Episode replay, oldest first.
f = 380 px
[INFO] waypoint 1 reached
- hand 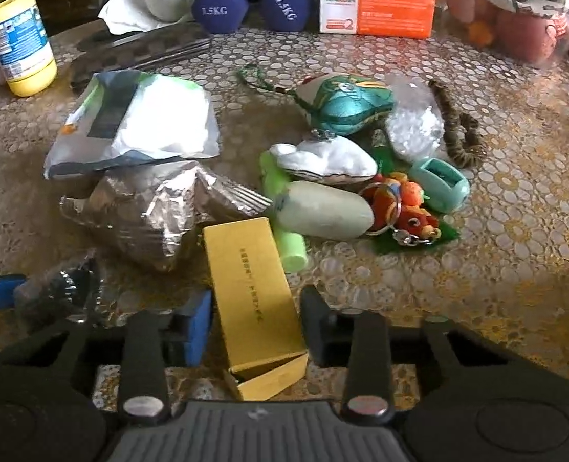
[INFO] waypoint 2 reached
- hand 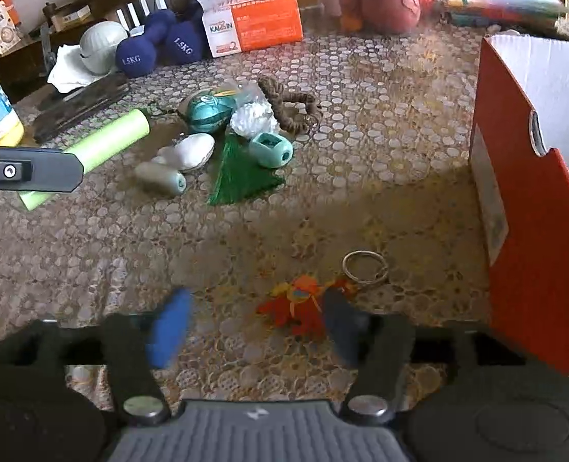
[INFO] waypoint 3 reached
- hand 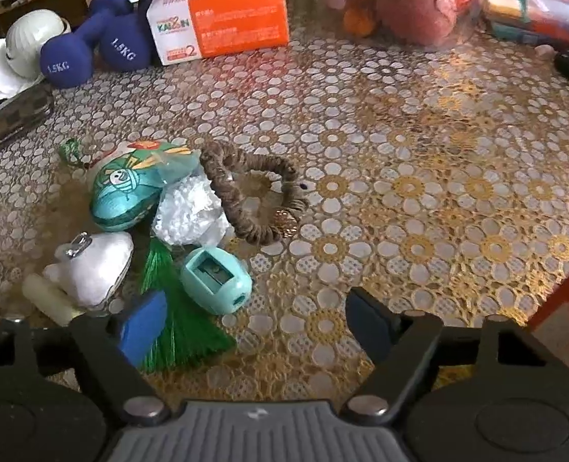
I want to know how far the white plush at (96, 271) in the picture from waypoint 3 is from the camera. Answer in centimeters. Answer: It's roughly 17.8 cm from the lens.
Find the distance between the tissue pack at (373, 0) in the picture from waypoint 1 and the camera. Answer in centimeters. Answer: 34.2 cm.
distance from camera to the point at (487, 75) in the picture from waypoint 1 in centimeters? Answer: Close to 32.9 cm.
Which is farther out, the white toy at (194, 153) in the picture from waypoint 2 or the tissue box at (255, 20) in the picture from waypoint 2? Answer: The more distant is the tissue box.
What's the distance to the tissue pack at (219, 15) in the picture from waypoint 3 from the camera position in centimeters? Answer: Approximately 30.3 cm.
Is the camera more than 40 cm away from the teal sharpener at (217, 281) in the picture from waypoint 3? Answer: Nope
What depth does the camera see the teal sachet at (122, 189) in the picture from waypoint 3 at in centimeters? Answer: Looks like 19.1 cm.
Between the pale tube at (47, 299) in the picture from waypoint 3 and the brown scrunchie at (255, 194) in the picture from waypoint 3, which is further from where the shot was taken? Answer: The brown scrunchie lies farther out.
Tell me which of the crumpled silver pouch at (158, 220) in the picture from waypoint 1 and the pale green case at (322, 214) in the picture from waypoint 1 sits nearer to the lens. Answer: Pretty sure it's the crumpled silver pouch.
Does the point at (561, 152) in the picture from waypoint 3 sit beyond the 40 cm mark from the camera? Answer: Nope
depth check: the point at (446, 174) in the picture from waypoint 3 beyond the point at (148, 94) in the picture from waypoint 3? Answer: Nope
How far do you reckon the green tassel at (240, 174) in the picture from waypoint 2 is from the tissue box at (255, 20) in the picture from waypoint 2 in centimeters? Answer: Roughly 26.6 cm in a straight line.
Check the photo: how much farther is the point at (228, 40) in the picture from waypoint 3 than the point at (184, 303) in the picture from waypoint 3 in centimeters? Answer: I'd say 13.6 cm.
